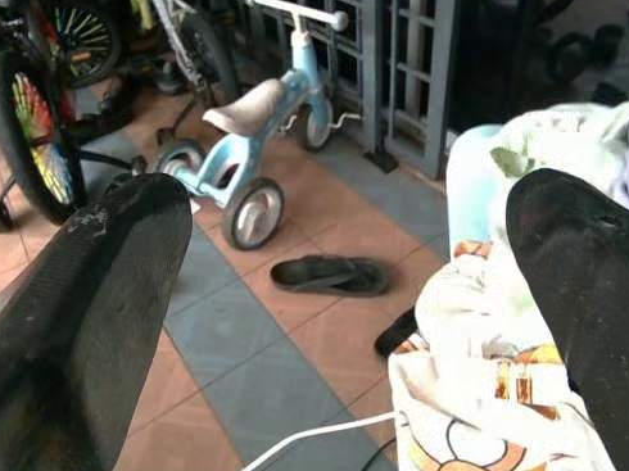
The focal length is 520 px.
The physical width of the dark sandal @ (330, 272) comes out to 7.9 centimetres.
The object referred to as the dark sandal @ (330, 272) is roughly 25.4 centimetres long.
